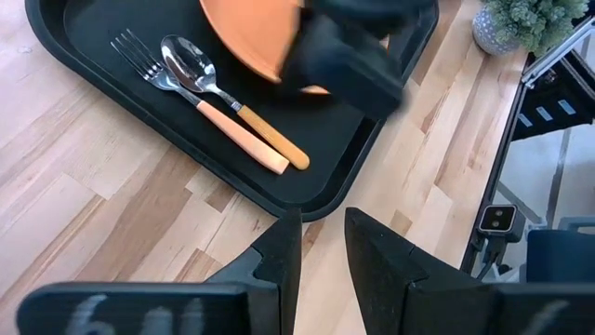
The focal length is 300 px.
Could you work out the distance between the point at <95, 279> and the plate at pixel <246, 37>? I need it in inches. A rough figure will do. 11 inches.
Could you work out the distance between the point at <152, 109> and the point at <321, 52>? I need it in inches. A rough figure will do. 9 inches.
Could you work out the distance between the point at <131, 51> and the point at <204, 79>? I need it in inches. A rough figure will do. 3 inches.
